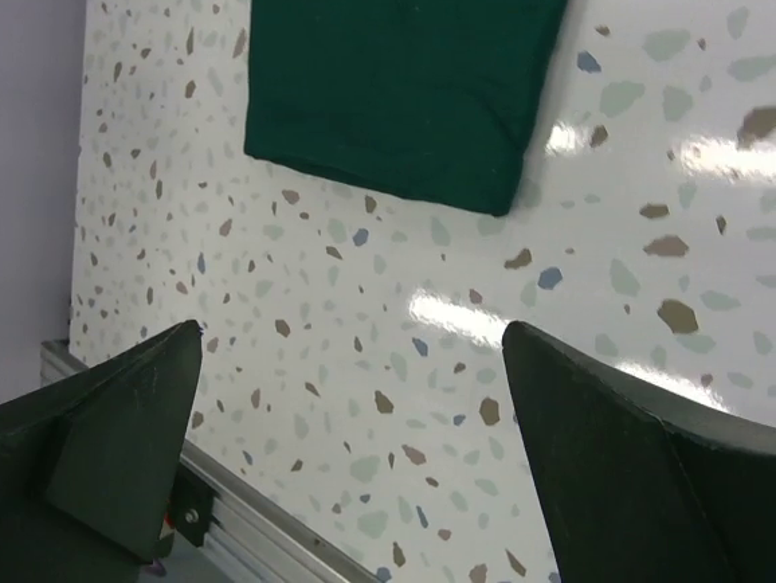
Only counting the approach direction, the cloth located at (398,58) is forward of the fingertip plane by 254 mm.
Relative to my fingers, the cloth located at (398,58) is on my right.
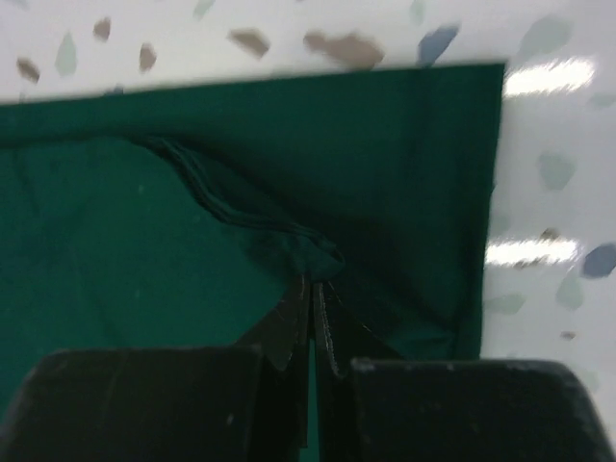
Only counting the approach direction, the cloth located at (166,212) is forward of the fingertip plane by 47 mm.
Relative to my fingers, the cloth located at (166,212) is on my left.
